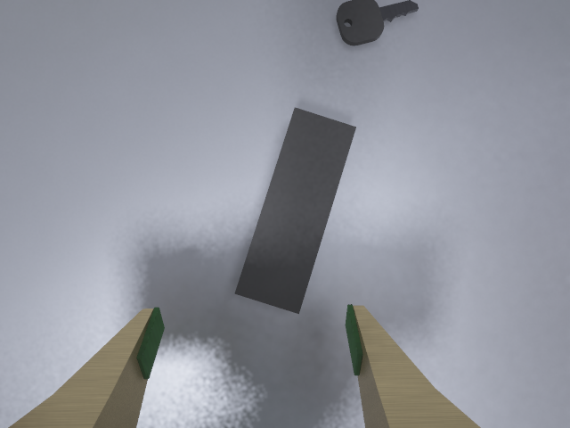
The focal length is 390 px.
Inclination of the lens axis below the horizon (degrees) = 85
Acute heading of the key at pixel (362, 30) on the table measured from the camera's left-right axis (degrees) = 15
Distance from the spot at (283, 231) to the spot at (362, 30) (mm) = 105
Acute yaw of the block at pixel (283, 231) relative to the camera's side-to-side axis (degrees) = 72
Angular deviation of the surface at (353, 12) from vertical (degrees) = 90
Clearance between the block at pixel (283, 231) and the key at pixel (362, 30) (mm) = 45
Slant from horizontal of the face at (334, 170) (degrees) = 0
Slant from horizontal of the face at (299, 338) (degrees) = 0
